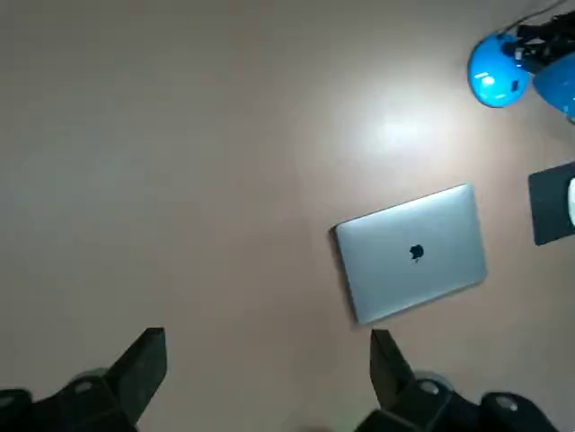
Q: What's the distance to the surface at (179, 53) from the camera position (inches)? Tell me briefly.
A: Roughly 22.4 in from the viewpoint.
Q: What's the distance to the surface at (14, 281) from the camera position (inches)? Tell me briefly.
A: Roughly 22.0 in from the viewpoint.
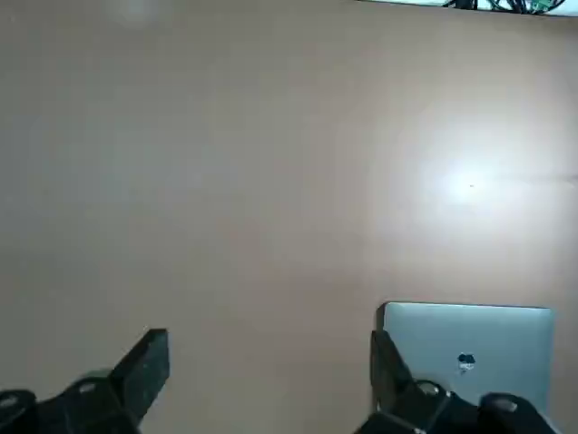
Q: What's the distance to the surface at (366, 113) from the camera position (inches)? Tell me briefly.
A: Roughly 23.7 in from the viewpoint.
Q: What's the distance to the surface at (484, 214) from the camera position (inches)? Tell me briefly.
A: Roughly 24.0 in from the viewpoint.
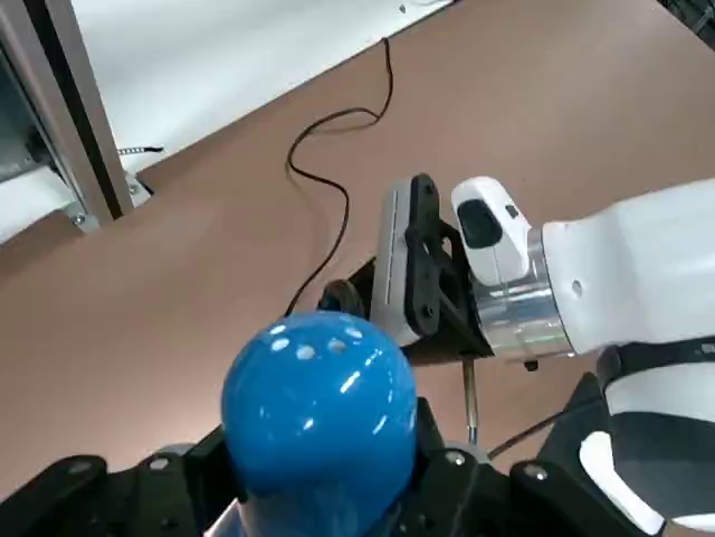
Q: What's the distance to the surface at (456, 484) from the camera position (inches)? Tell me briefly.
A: Roughly 3.7 in from the viewpoint.
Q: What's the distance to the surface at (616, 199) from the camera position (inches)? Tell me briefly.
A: Roughly 26.5 in from the viewpoint.
